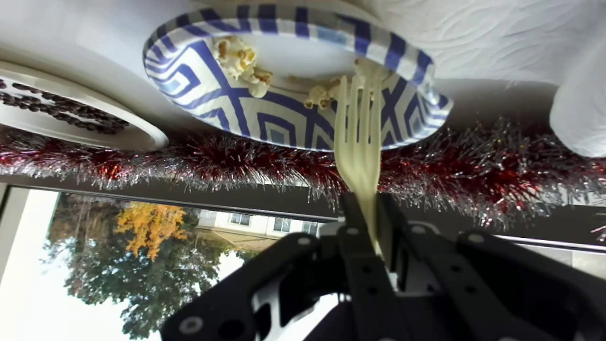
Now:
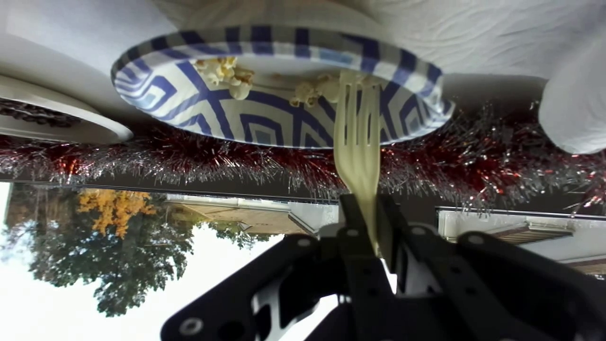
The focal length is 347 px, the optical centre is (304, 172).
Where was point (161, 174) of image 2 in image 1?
[190, 180]
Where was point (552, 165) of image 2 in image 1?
[571, 176]
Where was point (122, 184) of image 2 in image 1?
[156, 196]
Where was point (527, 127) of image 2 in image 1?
[545, 138]
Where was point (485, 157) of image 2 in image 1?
[501, 166]
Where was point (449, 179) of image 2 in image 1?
[466, 192]
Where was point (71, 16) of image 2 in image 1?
[123, 17]
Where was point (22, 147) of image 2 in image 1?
[72, 151]
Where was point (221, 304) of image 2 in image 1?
on the gripper
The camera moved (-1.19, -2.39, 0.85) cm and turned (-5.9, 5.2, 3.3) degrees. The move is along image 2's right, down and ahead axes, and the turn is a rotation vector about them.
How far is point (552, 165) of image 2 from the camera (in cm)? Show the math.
In image 1: (571, 176)
Lens distortion: small
Corrected for the turn = (571, 176) rotated by (5.9, -5.2, -3.3) degrees = (524, 127)
Parallax in y = 127 - 165 = -38 px
Pixels from centre = 127 - 172 = -45 px
Depth = (focal length * move down - pixels from centre * move ahead) / parallax = (347 * (-2.39) - (-45) * 0.85) / (-38) = (-829.33 - (-38.25)) / (-38) = -791.08 / (-38) = 20.8 cm
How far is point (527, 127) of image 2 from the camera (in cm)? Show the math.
In image 1: (545, 138)
Lens distortion: small
Corrected for the turn = (545, 138) rotated by (5.9, -5.2, -3.3) degrees = (501, 92)
Parallax in y = 92 - 127 = -35 px
Pixels from centre = 92 - 172 = -80 px
Depth = (focal length * move down - pixels from centre * move ahead) / parallax = (347 * (-2.39) - (-80) * 0.85) / (-35) = (-829.33 - (-68)) / (-35) = -761.33 / (-35) = 21.8 cm
